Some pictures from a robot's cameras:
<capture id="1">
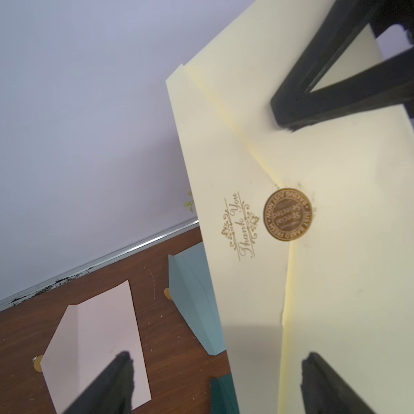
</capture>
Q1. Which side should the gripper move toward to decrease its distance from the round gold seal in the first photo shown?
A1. right

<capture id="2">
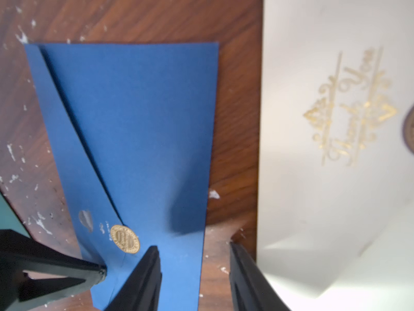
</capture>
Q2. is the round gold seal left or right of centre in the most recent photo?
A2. left

